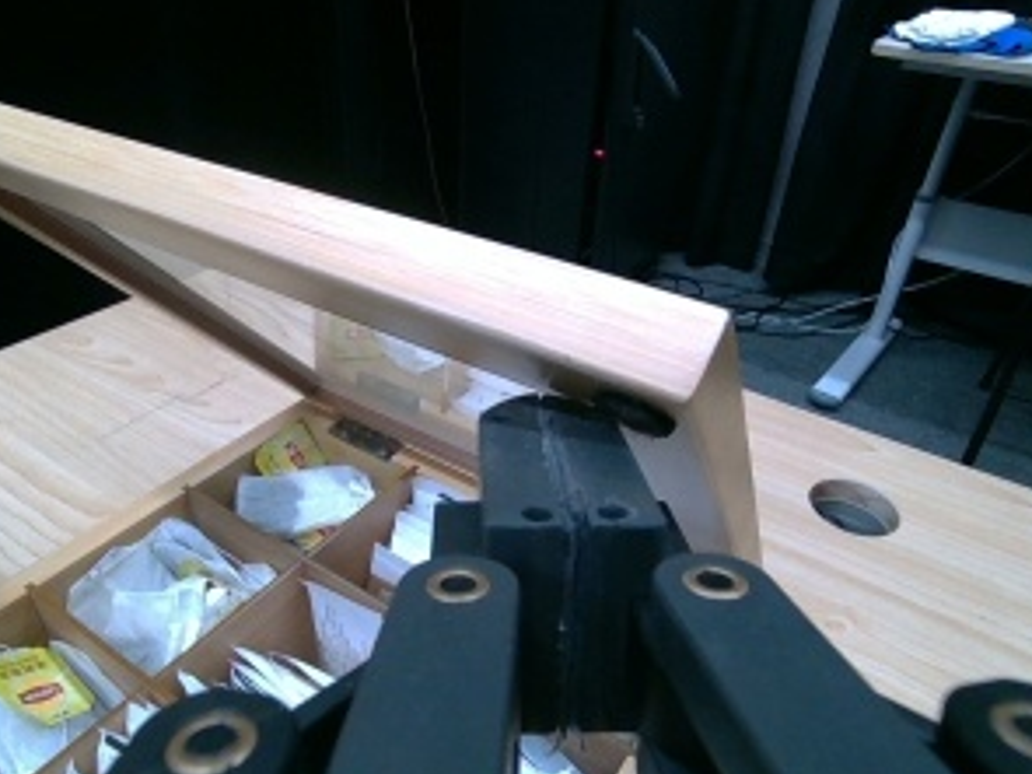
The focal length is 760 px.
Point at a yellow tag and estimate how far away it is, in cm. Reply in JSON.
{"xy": [29, 677], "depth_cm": 25.6}
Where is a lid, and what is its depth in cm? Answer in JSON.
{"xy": [439, 288], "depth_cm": 9.6}
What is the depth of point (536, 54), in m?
1.590
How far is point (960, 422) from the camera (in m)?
1.709
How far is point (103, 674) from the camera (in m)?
0.261
